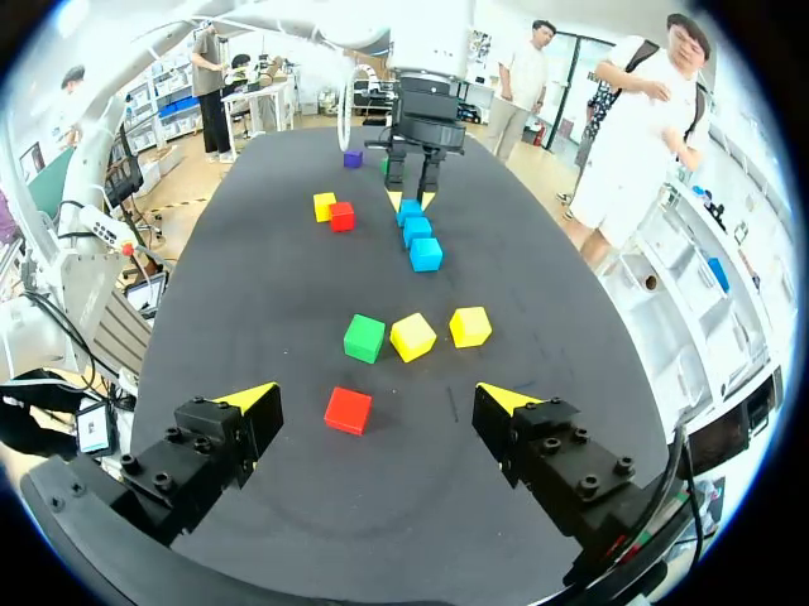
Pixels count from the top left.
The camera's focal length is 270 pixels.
### the small green cube at (363, 337), width
About 0.033m

### In this image, which is closer: the small green cube at (363, 337) or the small red cube at (349, 410)?
The small red cube

### Tell me how far it is between the small red cube at (349, 410) and the small green cube at (363, 337).
About 0.067m

